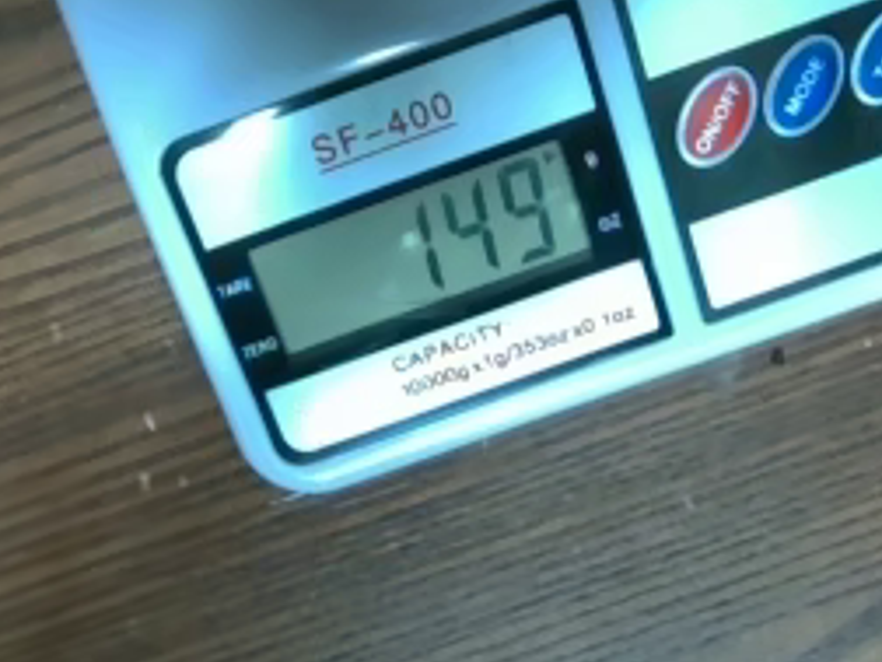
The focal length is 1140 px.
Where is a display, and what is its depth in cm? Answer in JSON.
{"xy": [463, 236], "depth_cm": 18.1}
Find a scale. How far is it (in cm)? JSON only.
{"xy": [561, 120], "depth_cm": 17.7}
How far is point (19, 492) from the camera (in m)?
0.21
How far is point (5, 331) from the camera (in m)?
0.20
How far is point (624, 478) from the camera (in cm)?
20.8
